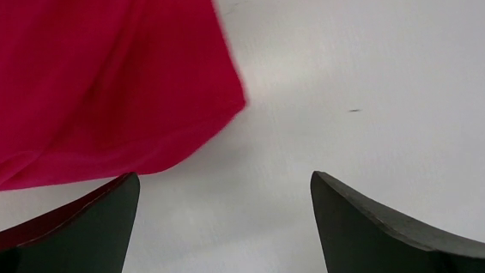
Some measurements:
Input: Going 100 mm along the direction the fingers point: short of the crimson cloth at pixel <94, 72> still? (Y/N)
Output: N.
Input: Should you shift left or right to be lined up with the crimson cloth at pixel <94, 72>?
Output: Left.
